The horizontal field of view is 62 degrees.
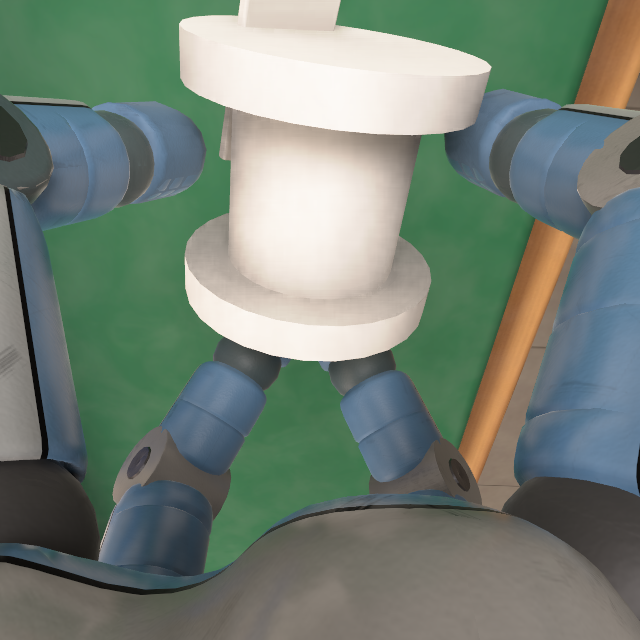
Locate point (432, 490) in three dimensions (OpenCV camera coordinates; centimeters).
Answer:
(2.7, 4.0, 12.5)

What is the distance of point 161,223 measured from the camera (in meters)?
0.33

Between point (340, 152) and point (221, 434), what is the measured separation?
0.07 meters

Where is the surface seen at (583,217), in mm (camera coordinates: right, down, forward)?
(41, -16, 83)

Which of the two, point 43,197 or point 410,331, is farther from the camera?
point 410,331

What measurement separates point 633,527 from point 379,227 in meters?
0.08

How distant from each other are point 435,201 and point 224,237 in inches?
7.94

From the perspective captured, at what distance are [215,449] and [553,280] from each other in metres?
0.34

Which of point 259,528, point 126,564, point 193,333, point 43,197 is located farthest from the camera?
point 259,528

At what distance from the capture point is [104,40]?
0.26 meters

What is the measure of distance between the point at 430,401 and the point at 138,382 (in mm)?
231

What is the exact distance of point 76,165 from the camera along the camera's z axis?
8.6cm

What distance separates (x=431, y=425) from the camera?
0.14 meters

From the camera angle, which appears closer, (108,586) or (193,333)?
(108,586)

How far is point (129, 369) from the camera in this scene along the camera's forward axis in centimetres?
40.2

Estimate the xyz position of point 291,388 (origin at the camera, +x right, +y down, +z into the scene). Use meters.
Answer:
(-0.022, 0.054, 0.414)

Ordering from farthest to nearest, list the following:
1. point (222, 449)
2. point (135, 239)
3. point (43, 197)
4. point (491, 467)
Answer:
1. point (491, 467)
2. point (135, 239)
3. point (222, 449)
4. point (43, 197)

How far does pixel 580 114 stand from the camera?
3.58 inches

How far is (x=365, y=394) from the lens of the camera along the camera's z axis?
0.14 meters

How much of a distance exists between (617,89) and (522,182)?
11.11 inches

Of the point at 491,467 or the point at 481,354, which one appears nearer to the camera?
the point at 481,354

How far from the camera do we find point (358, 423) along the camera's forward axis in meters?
0.14

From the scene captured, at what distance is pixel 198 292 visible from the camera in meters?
0.13
